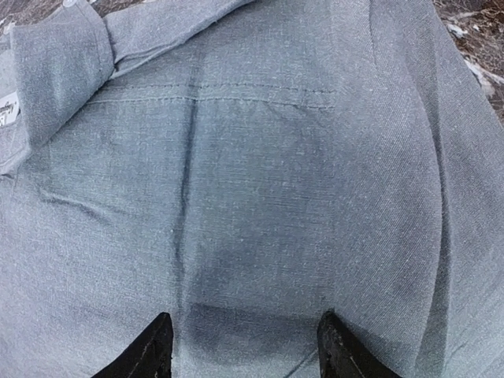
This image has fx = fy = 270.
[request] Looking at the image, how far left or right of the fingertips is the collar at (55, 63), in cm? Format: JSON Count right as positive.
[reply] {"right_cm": -8}
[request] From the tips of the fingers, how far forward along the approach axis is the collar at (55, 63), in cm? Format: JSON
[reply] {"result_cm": 4}
